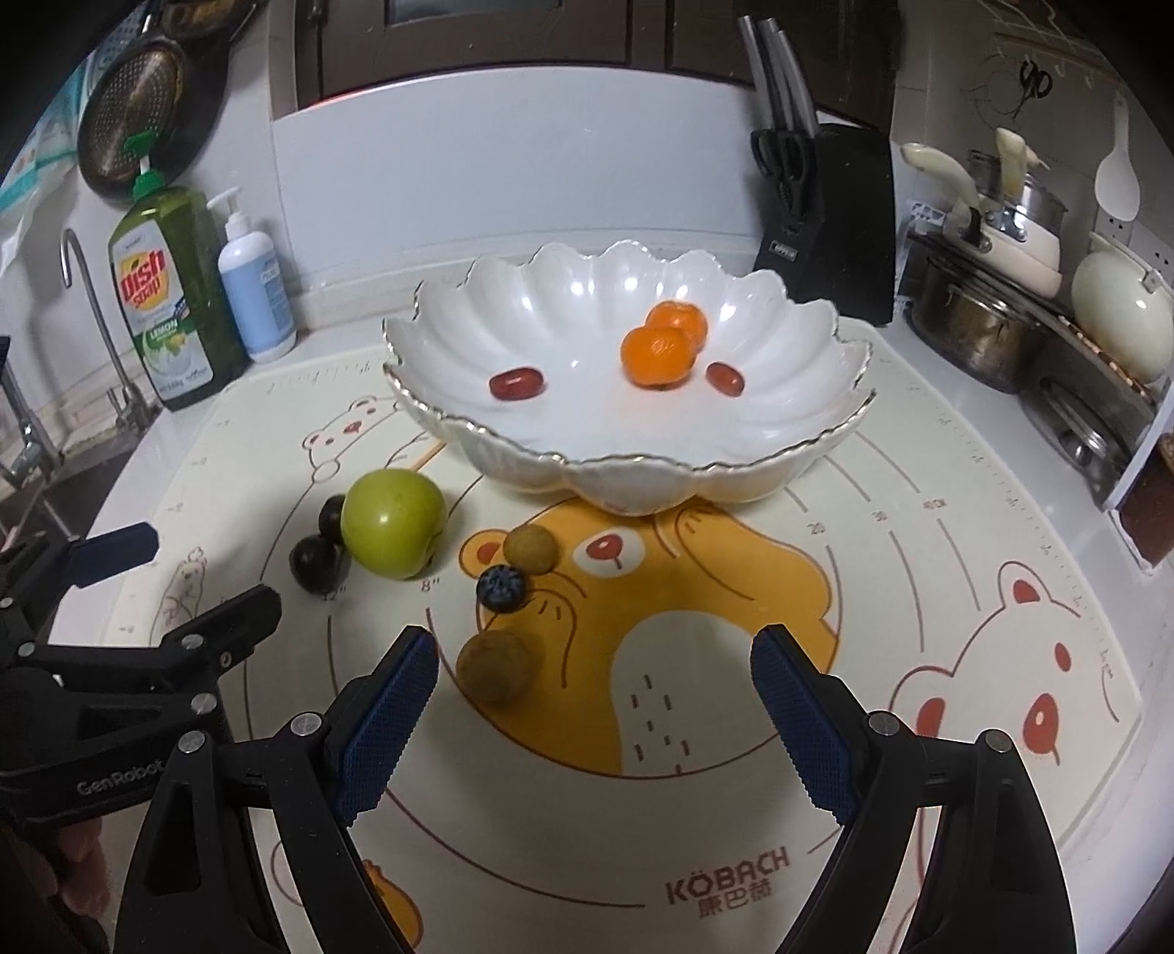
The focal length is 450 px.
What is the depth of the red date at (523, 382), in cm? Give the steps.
Real size ≈ 3.3 cm
Edge pixels: (490, 391), (543, 378)
Apparent size = √((543 − 490)² + (391 − 378)²) = 55 px
Depth = focal length × real size ÷ apparent size = 450 × 3.3 ÷ 55 = 27.0 cm
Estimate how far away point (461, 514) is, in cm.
22.2
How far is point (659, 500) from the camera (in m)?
0.172
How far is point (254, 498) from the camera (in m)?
0.228
